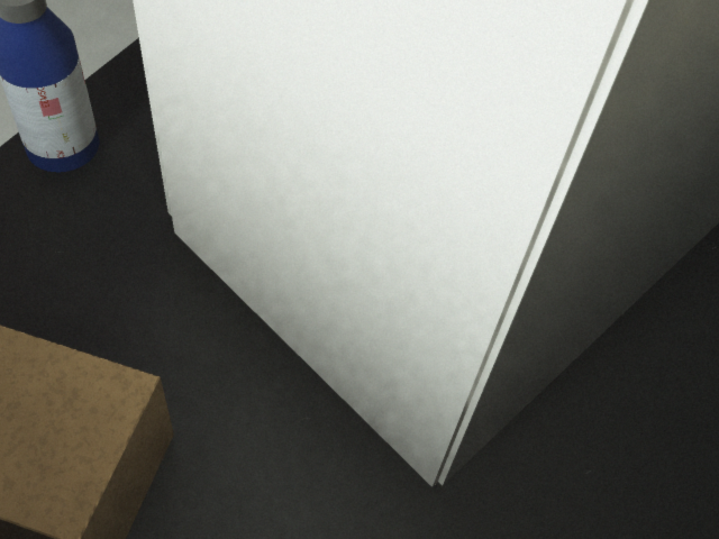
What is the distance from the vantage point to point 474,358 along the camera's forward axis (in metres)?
0.39

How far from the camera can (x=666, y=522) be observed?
0.52 metres

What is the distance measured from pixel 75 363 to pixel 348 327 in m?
0.15

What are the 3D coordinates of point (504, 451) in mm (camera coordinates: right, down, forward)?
(87, 109, 532)

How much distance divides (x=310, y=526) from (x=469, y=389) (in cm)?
14.5

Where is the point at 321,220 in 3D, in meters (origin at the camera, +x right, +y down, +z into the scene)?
(-0.018, -0.024, 0.429)

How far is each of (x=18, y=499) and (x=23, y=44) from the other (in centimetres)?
28.1

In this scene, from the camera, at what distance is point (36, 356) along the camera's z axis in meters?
0.46

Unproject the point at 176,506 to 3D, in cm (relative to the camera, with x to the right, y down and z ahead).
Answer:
(-10.3, 13.5, 49.7)

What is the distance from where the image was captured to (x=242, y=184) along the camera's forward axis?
18.70 inches

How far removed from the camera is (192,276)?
58.6 cm

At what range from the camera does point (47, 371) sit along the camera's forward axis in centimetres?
45.7

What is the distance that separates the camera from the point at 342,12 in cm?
32.2

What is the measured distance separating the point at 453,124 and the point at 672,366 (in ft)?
1.09

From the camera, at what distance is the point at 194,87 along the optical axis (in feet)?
1.48

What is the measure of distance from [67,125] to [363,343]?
272 mm

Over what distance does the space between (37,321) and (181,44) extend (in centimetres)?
22.4

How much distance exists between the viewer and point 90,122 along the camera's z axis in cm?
61.7
